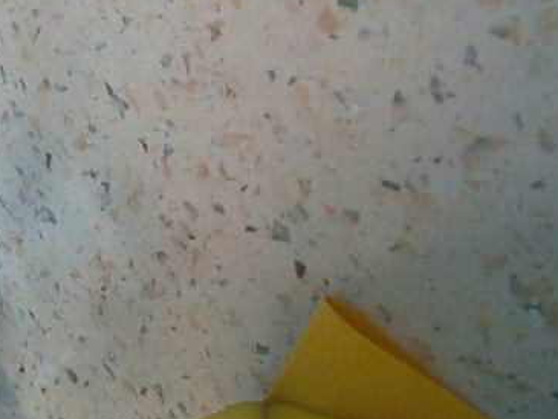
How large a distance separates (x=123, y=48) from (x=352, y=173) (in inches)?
1.75

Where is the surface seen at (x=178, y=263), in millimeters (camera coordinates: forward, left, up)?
(99, 17, -9)

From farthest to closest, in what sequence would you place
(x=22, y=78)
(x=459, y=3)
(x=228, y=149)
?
(x=22, y=78) > (x=228, y=149) > (x=459, y=3)

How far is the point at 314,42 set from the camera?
7.3 cm

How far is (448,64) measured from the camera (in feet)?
0.209

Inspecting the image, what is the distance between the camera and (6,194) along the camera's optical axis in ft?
0.420

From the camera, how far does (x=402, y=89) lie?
0.068 meters

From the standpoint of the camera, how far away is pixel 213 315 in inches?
3.80

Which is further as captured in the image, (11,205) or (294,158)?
(11,205)

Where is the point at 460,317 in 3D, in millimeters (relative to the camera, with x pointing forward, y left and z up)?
(70, -21, -13)

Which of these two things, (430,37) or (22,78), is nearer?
(430,37)

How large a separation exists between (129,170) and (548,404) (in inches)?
2.77

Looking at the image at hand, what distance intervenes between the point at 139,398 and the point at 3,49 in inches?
2.88

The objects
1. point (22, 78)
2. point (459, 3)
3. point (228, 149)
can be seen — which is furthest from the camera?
point (22, 78)

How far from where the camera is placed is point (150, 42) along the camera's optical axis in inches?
3.54

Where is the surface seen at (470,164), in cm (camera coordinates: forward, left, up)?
(6.5, -2.1, 0.5)

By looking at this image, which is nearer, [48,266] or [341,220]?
[341,220]

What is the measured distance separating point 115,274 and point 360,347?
0.052 m

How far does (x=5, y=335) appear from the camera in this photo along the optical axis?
0.146 m

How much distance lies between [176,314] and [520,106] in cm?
6.6

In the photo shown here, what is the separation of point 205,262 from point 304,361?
0.022m

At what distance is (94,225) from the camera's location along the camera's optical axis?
4.36 inches

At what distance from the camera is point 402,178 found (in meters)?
0.070
